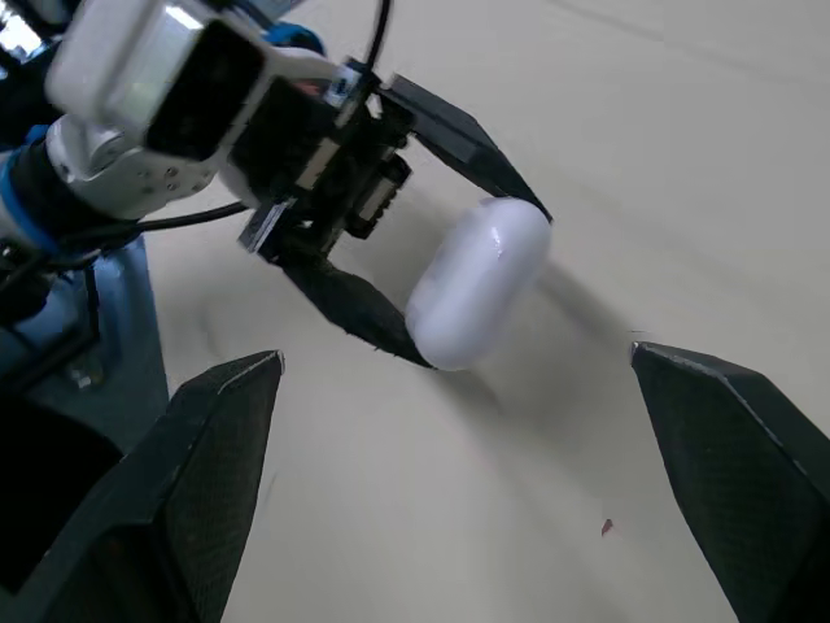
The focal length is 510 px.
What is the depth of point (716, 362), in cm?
8.2
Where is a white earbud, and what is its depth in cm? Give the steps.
Location: (488, 260)
Opposite edges: (428, 360), (524, 201)
Apparent size = sqrt((524 - 428)^2 + (360 - 201)^2) = 186 px
True size ≈ 5.5 cm
Depth = focal length * true size / apparent size = 510 * 5.5 / 186 = 15.1 cm
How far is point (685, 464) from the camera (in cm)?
8.3
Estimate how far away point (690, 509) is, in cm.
8.2
